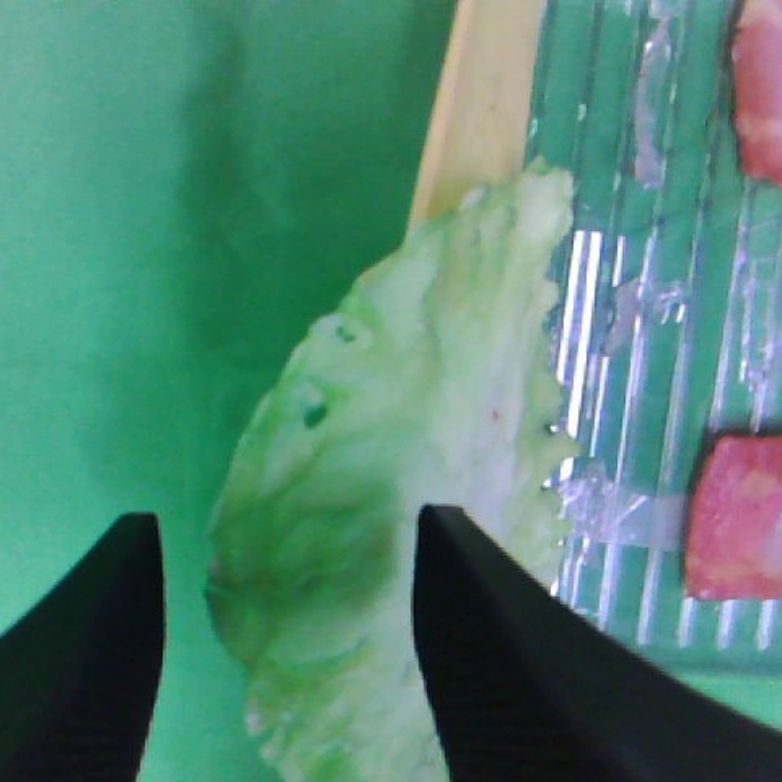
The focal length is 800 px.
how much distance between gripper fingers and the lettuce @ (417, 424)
about 3.0 centimetres
